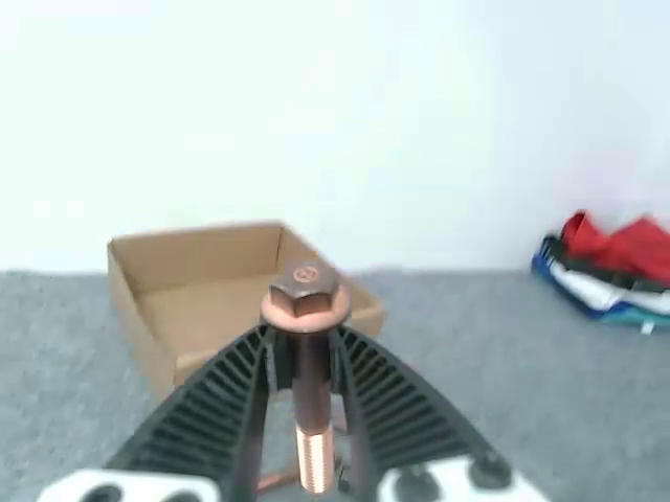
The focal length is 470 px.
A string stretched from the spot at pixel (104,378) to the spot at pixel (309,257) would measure 0.22 m.
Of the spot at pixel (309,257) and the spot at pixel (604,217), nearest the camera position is the spot at pixel (309,257).
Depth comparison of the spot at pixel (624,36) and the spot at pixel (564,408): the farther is the spot at pixel (624,36).
